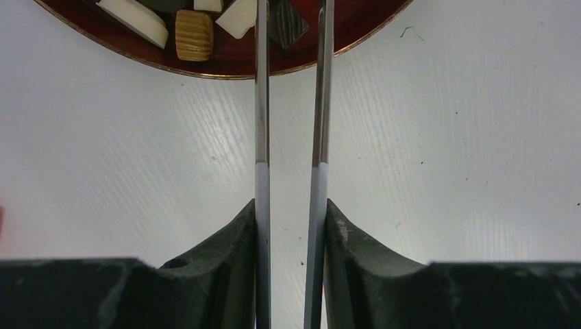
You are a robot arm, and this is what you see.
> If you scatter-plot the objects' pixel coordinates on matplotlib's default y-up axes without inverting them, which of the chocolate at pixel x=287, y=22 or the tweezers at pixel x=317, y=208 is plotted lower?
The chocolate.
> Is the sign of range_to(the tweezers at pixel x=317, y=208) minus range_to(the chocolate at pixel x=287, y=22) negative or positive?
Negative.
> If a ripple spread out evenly in all directions from the camera, which object would it pass second, the tweezers at pixel x=317, y=208 or the chocolate at pixel x=287, y=22?
The chocolate.
